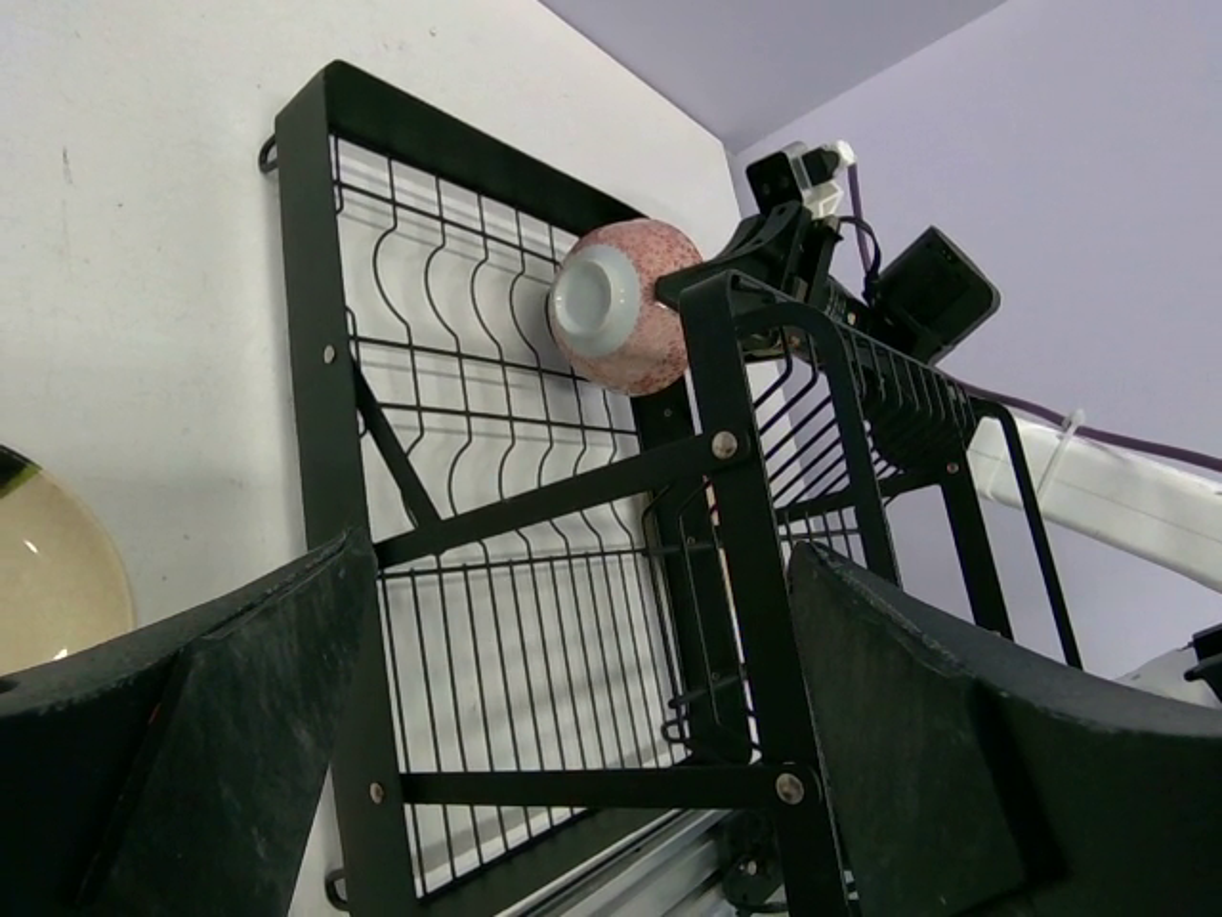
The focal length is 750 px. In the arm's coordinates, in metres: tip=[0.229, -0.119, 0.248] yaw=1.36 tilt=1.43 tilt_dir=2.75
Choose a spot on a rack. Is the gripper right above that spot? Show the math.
Rack: pixel (579, 673)
Going straight down, the gripper lands at: (109, 679)
Gap right in the picture ~ 0.274 m
Gap up in the picture ~ 0.045 m
Picture right, in the arm's axes = (cos(yaw), sin(yaw)) = (cos(1.36), sin(1.36)) = (0.209, 0.978)
Picture up, in the arm's axes = (-sin(yaw), cos(yaw)) = (-0.978, 0.209)
Move = gap right * picture right + gap up * picture up = 0.274 * (0.209, 0.978) + 0.045 * (-0.978, 0.209) = (0.013, 0.277) m
New position = tip + move = (0.229, -0.119) + (0.013, 0.277) = (0.242, 0.158) m
Distance to move = sqrt(0.013**2 + 0.277**2) = 0.277 m
Lined up (within 0.02 m)? 0.277 >= 0.02, so no
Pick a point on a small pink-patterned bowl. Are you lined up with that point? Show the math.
Small pink-patterned bowl: pixel (621, 339)
Going straight down, the gripper lands at: (109, 679)
Gap right in the picture ~ 0.206 m
Gap up in the picture ~ 0.237 m
Picture right, in the arm's axes = (cos(yaw), sin(yaw)) = (cos(1.36), sin(1.36)) = (0.209, 0.978)
Picture up, in the arm's axes = (-sin(yaw), cos(yaw)) = (-0.978, 0.209)
Move = gap right * picture right + gap up * picture up = 0.206 * (0.209, 0.978) + 0.237 * (-0.978, 0.209) = (-0.189, 0.251) m
New position = tip + move = (0.229, -0.119) + (-0.189, 0.251) = (0.040, 0.132) m
Distance to move = sqrt((-0.189)**2 + 0.251**2) = 0.314 m
Lined up (within 0.02 m)? 0.314 >= 0.02, so no
